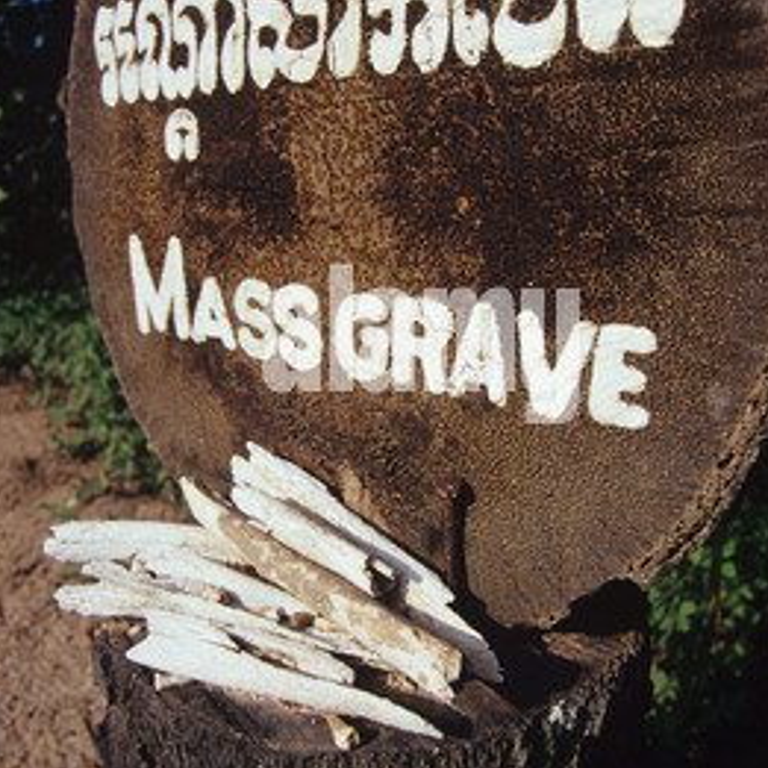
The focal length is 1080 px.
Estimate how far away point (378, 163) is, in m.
0.62
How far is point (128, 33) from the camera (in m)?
0.77
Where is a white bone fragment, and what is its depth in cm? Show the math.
Location: (269, 681)
Opposite edges: (136, 645), (439, 734)
Size in the image = sqrt((439 - 136)^2 + (734 - 645)^2) = 316 px
Real size ≈ 18.1 cm
Depth = focal length * real size / size in the image = 1080 * 18.1 / 316 = 61.9 cm
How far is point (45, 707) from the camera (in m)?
1.13
